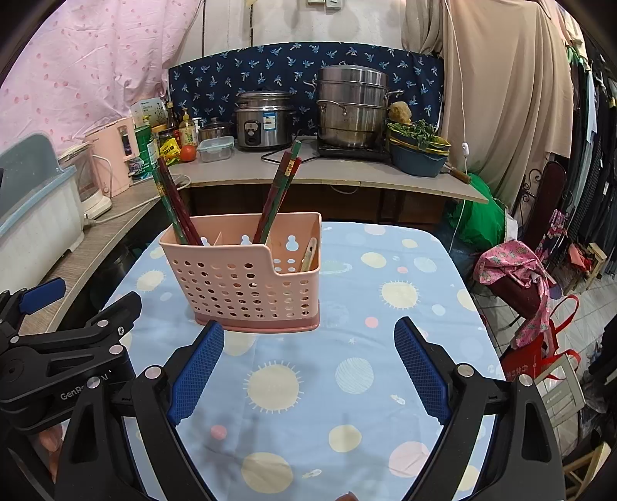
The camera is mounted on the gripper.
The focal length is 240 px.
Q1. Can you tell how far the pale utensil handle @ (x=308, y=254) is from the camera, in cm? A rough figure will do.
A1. The depth is 30 cm.

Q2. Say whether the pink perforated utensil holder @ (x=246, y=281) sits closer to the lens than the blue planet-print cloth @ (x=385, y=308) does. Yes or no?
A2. Yes

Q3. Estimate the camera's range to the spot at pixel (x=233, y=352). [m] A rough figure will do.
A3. Estimated at 0.29 m.

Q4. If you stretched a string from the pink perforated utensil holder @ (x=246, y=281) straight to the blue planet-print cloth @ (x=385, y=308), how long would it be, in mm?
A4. 209 mm

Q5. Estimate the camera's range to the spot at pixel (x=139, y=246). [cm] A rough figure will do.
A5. Somewhere near 63 cm.

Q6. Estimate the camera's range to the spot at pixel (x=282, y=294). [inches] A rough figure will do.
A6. The depth is 11 in.

